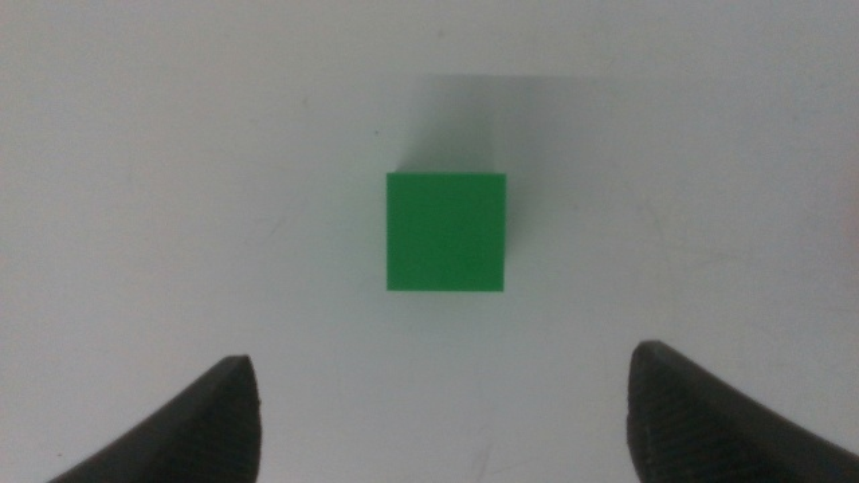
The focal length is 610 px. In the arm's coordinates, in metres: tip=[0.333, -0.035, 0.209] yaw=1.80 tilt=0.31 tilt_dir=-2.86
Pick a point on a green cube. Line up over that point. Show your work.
Green cube: pixel (447, 231)
Going straight down, the gripper lands at: (449, 290)
Gap right in the picture: about 0.001 m
Gap up in the picture: about 0.025 m
Picture right, in the arm's axes = (cos(yaw), sin(yaw)) = (cos(1.80), sin(1.80)) = (-0.227, 0.974)
Picture up, in the arm's axes = (-sin(yaw), cos(yaw)) = (-0.974, -0.227)
Move = gap right * picture right + gap up * picture up = 0.001 * (-0.227, 0.974) + 0.025 * (-0.974, -0.227) = (-0.025, -0.005) m
New position = tip + move = (0.333, -0.035) + (-0.025, -0.005) = (0.308, -0.040) m
Distance to move = sqrt((-0.025)^2 + (-0.005)^2) = 0.025 m
Lined up before moving (within 0.02 m)? 0.025 >= 0.02, so no
